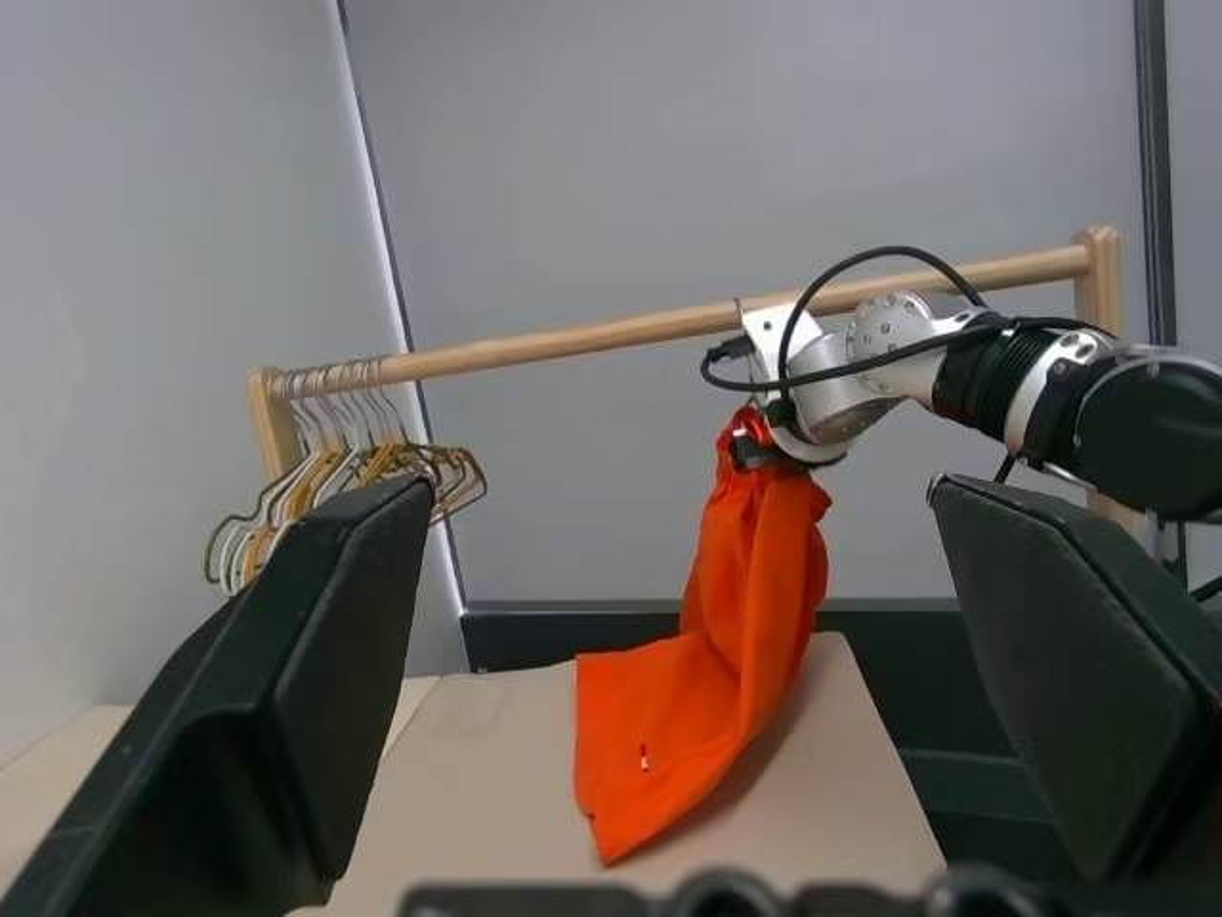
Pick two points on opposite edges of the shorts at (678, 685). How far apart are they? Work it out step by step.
True size ~ 28.5 cm
Edge pixels: (590, 825), (811, 476)
Size in the image = sqrt((811 - 590)**2 + (825 - 476)**2) = 413 px
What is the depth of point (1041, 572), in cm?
8.0
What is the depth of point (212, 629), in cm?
6.7
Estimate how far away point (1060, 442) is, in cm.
33.4
